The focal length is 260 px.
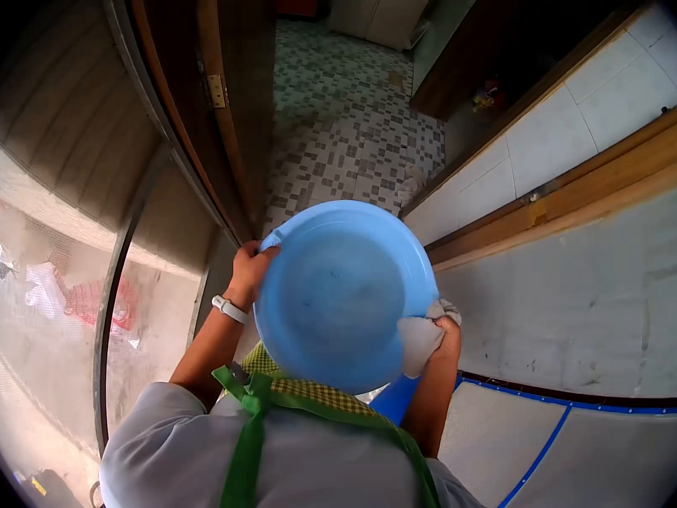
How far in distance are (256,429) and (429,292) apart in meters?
0.438

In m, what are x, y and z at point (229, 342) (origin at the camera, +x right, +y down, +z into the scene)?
(-0.166, 0.134, 0.355)

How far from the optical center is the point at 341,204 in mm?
531

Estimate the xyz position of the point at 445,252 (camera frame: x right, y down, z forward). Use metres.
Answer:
(0.374, -0.007, 0.858)

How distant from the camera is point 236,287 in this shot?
364 millimetres

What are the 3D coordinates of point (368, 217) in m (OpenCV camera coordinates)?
(0.063, -0.077, 0.541)

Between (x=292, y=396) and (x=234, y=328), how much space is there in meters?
0.151

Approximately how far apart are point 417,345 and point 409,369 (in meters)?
0.048

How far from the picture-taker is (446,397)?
1.197 feet

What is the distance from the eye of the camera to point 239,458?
149 millimetres

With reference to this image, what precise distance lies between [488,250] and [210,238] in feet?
2.750

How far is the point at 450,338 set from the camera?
42.8cm

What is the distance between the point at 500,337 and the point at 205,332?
665 mm

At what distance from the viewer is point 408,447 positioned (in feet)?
0.758

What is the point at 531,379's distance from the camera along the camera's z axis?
405mm

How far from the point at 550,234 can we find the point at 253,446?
65.2 centimetres

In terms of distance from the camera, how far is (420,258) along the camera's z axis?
55.0 cm

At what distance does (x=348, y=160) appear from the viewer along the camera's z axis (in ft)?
5.161
